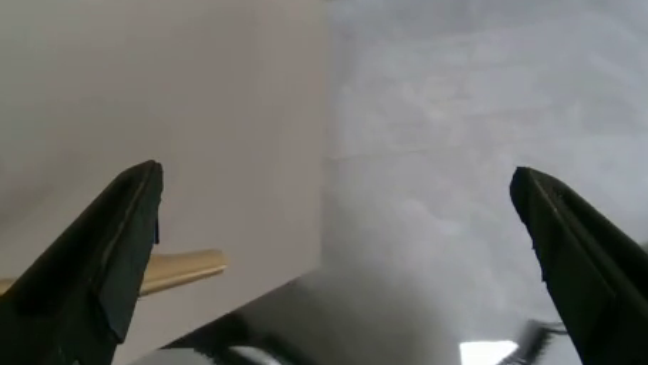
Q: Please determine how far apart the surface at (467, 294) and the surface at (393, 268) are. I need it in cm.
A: Around 12.1 cm.
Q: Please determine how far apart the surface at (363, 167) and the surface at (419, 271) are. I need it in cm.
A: Around 18.5 cm.
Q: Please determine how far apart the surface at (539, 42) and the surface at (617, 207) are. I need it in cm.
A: Around 27.3 cm.
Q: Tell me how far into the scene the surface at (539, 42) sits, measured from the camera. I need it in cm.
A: Around 73.0 cm.
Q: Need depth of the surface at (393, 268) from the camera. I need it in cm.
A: Around 73.8 cm.
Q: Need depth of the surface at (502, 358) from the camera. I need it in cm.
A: Around 72.6 cm.
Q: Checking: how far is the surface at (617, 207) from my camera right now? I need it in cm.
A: Around 69.7 cm.
